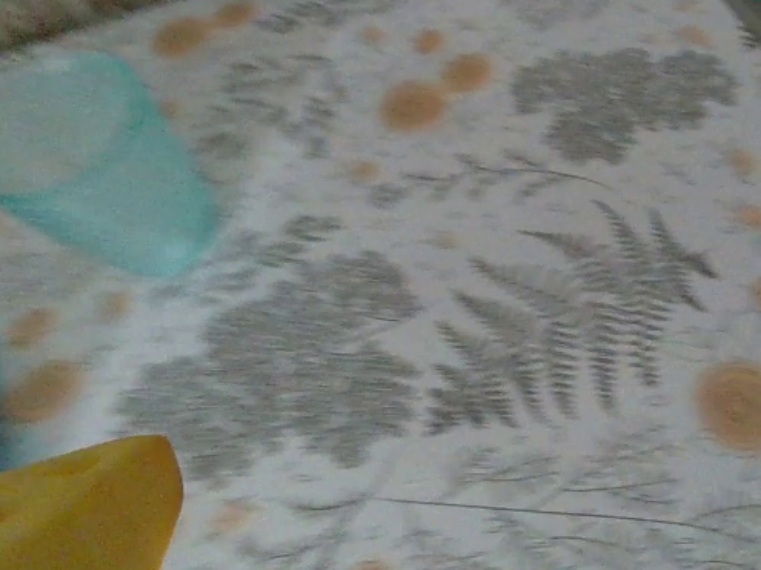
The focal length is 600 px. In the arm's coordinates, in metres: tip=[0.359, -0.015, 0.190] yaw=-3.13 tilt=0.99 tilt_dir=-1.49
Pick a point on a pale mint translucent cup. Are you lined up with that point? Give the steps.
Pale mint translucent cup: pixel (77, 154)
Spot straight below the gripper: (518, 548)
Error right in the image ≈ -0.189 m
Error up in the image ≈ 0.156 m
Image right, in the arm's axes = (cos(yaw), sin(yaw)) = (cos(-3.13), sin(-3.13)) = (-1.000, -0.012)
Image up, in the arm's axes = (-sin(yaw), cos(yaw)) = (0.012, -1.000)
Move = error right × image right + error up × image up = -0.189 × (-1.000, -0.012) + 0.156 × (0.012, -1.000) = (0.191, -0.154) m
Goal = tip + move = (0.359, -0.015) + (0.191, -0.154) = (0.550, -0.169) m
Distance to move = √(0.191² + (-0.154)²) = 0.245 m
Lined up (within 0.02 m)? 0.245 ≥ 0.02, so no
